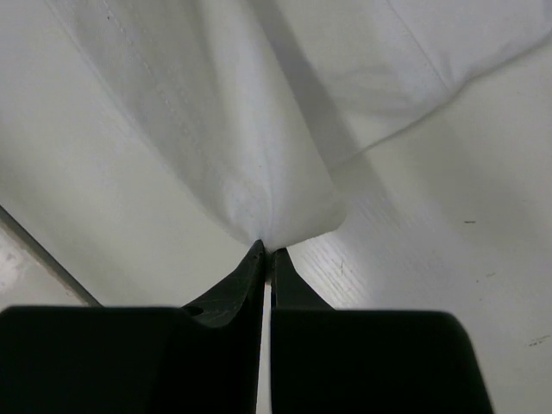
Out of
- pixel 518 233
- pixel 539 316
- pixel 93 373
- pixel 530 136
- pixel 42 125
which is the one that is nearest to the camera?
pixel 93 373

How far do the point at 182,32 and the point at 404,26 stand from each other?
0.139 metres

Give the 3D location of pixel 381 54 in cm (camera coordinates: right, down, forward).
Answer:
(6.0, -9.1, 20.4)

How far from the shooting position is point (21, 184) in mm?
310

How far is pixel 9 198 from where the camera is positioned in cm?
32.2

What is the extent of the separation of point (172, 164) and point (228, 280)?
7.47 inches

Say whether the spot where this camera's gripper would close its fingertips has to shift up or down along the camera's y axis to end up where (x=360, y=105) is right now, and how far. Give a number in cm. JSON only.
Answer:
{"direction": "up", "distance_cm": 8.3}

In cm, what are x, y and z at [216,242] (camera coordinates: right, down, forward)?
(-5.8, 3.3, 28.9)

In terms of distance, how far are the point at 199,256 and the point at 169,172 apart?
0.079 meters

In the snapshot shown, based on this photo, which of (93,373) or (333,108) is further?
(333,108)

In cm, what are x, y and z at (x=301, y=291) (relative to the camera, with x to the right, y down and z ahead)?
(0.5, 2.3, 8.8)

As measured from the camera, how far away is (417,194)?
0.770ft

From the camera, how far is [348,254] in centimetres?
26.6

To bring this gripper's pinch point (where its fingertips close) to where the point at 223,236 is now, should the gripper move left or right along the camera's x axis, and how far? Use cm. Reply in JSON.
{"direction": "left", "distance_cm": 4.4}

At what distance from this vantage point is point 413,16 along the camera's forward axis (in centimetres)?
19.3

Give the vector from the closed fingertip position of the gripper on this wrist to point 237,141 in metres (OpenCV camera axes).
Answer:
(-0.026, -0.063, 0.088)

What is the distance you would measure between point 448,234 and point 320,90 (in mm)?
136

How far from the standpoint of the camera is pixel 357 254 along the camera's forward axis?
0.264 m

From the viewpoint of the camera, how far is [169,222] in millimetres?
291

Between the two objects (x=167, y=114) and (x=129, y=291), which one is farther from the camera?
(x=129, y=291)

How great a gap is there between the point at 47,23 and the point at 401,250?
1.010ft

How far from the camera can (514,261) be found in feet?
0.785

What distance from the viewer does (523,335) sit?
26.2 centimetres

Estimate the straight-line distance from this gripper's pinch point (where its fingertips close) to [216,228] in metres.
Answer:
0.142

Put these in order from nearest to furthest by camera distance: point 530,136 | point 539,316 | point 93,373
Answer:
1. point 93,373
2. point 530,136
3. point 539,316

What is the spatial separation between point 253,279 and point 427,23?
0.600 ft
